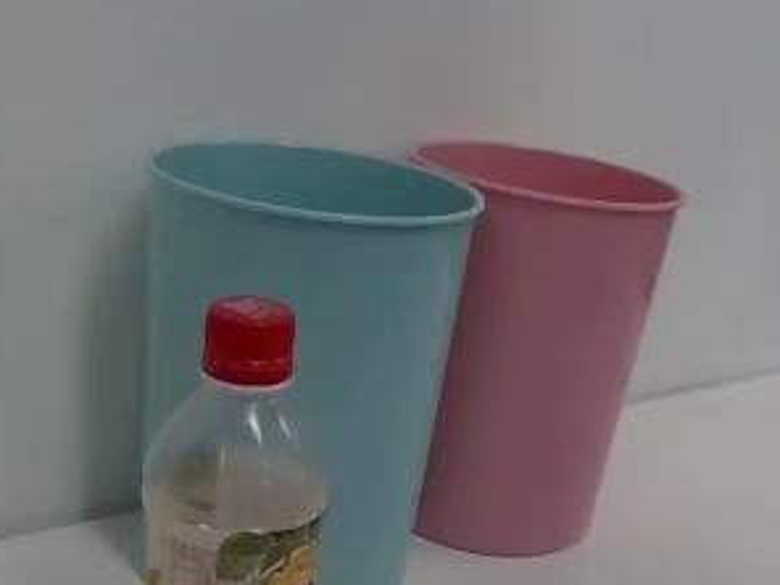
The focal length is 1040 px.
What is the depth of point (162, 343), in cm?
49.3
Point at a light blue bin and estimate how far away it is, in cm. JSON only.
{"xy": [317, 367], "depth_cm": 46.9}
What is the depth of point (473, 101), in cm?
65.8
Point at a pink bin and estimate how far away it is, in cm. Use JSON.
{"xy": [538, 341], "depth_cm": 57.5}
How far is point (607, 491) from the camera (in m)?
0.737
